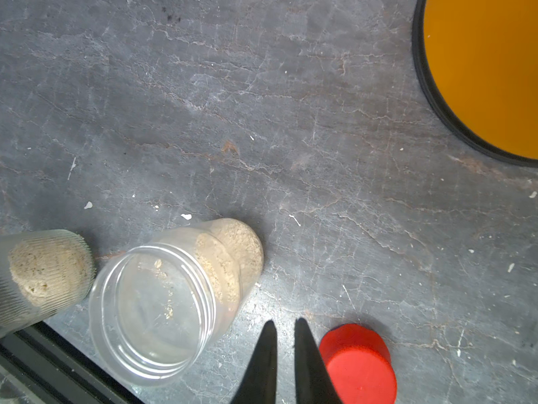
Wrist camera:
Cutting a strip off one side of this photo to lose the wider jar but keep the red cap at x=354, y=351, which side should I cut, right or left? left
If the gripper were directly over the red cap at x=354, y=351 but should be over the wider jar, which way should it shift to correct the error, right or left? left
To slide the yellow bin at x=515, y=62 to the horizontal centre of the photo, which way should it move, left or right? left
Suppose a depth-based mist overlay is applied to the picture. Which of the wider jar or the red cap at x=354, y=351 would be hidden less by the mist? the wider jar
